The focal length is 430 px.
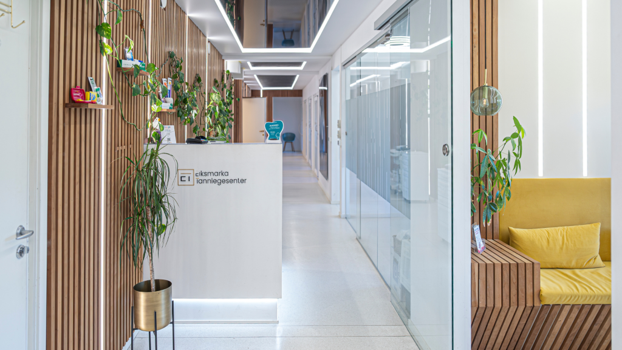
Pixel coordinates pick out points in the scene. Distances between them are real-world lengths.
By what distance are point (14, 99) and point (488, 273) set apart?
9.07 feet

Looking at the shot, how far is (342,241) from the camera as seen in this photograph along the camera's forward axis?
19.4ft

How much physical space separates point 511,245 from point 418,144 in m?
1.16

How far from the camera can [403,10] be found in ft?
11.3

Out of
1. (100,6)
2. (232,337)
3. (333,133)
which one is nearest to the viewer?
(100,6)

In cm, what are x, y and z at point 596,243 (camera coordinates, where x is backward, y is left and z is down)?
(-330, -217, 52)

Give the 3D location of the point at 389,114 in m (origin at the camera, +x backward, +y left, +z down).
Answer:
(-4.11, -0.74, -0.57)

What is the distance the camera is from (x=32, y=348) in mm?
2037

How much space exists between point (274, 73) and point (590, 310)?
9486mm

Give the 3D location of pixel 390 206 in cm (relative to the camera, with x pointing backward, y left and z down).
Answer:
(-409, -75, 30)

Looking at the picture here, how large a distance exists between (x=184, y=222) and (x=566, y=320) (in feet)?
9.02

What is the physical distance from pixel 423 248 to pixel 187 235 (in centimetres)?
177

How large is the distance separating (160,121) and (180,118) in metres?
0.54

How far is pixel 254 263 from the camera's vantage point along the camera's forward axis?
134 inches

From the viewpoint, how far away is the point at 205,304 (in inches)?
136

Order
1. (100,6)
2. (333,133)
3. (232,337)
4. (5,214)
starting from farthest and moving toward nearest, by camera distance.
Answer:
(333,133), (232,337), (100,6), (5,214)

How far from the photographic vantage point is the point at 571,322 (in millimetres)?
2830

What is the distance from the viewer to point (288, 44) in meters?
6.91

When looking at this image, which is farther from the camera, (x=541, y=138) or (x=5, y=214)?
(x=541, y=138)

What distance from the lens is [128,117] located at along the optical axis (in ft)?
9.96

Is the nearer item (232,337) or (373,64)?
(232,337)

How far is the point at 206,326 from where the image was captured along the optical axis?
11.2 ft

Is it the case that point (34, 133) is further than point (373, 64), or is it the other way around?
point (373, 64)
